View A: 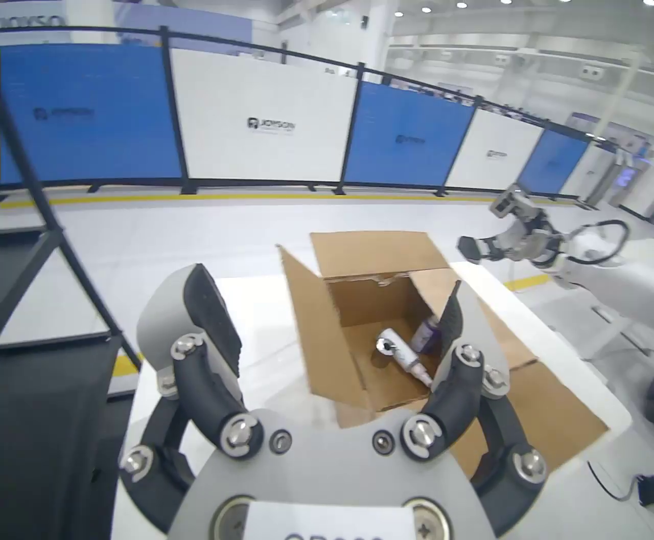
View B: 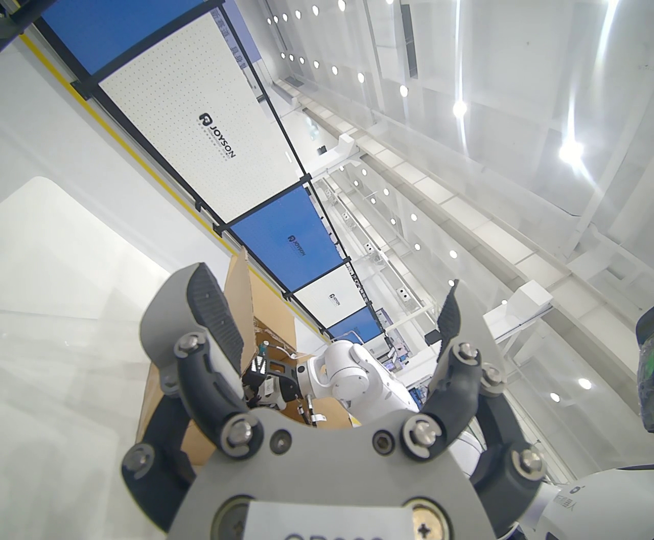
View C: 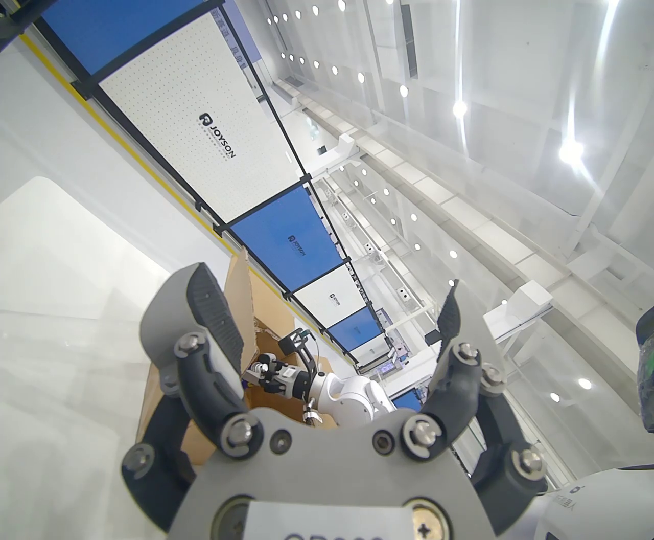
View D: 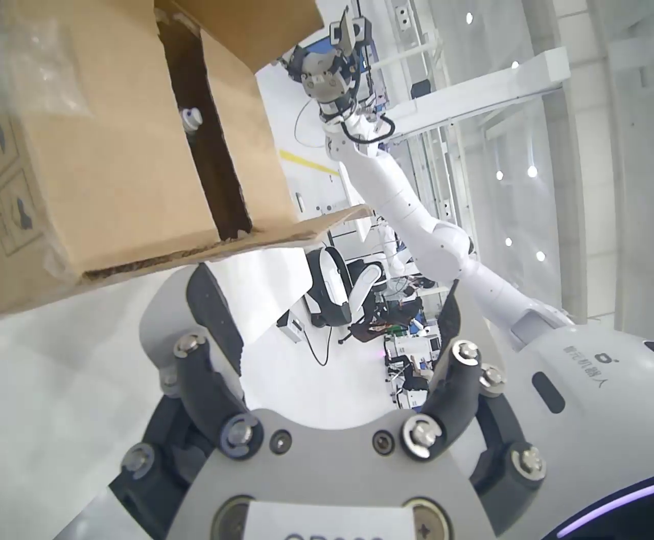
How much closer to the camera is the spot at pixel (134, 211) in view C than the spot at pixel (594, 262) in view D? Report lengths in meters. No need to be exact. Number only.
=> 3.1
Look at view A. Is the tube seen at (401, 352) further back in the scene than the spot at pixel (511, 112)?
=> No.
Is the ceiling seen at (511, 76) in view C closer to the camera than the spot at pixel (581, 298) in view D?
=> No.
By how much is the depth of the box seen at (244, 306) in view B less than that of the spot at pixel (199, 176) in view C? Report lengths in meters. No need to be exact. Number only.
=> 1.9
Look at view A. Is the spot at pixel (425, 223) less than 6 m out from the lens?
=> Yes.
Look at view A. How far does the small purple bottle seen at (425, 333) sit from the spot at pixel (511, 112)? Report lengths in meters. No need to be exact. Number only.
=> 3.8
